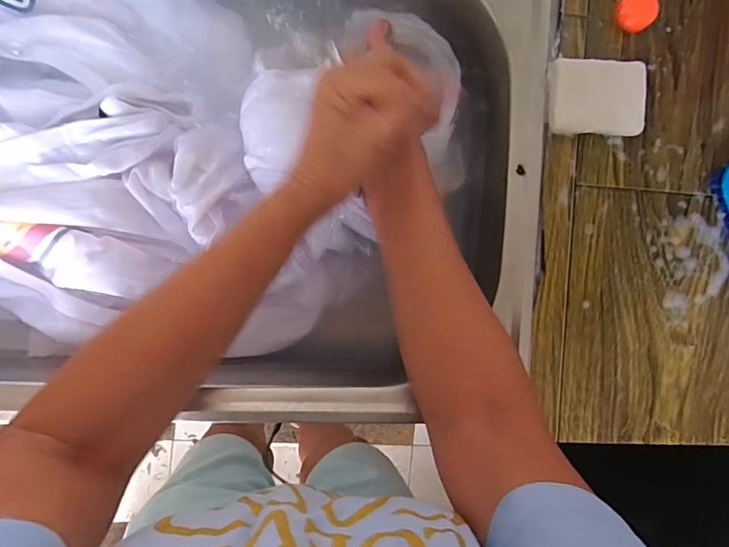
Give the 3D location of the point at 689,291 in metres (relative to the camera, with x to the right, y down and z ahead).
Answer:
(0.290, 0.016, 0.396)

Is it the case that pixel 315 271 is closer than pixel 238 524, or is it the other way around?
pixel 238 524

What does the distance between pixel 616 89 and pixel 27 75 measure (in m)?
0.478

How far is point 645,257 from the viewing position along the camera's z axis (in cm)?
39.0

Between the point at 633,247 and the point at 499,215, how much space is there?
0.122 metres

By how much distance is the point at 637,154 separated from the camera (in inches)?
15.15

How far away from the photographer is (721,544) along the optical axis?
0.621 meters

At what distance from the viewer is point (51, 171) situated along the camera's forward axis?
0.375 meters

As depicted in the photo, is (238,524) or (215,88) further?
(215,88)

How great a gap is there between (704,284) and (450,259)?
0.244 meters

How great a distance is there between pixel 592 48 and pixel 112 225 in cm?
41.9

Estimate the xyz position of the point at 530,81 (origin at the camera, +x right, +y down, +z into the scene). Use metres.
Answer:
(0.137, -0.159, 0.372)

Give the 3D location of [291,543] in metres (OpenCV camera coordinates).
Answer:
(-0.031, 0.115, 0.200)

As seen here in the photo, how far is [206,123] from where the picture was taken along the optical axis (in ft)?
1.331

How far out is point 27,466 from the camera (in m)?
0.246

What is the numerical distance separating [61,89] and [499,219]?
0.378 m

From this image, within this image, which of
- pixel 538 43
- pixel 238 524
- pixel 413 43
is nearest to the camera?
pixel 238 524

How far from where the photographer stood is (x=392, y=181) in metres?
0.362

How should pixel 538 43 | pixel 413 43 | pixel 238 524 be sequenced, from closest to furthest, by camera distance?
pixel 238 524
pixel 538 43
pixel 413 43

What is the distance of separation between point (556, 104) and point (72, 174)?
39.0 centimetres

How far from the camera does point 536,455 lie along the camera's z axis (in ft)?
0.898

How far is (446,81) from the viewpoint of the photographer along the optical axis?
41.9cm

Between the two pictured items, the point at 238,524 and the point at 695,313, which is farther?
the point at 695,313
